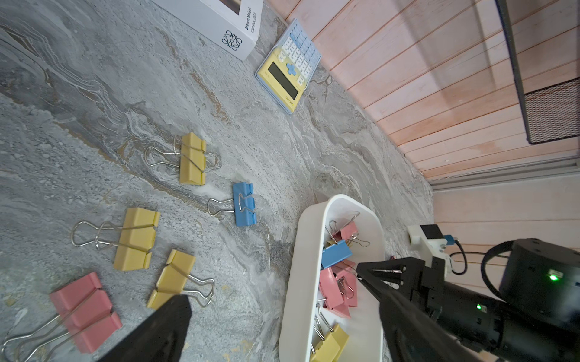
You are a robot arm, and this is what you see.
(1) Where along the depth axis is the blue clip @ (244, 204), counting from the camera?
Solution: 247 millimeters
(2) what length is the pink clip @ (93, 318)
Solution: 50 millimeters
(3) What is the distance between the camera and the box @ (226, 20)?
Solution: 241 millimeters
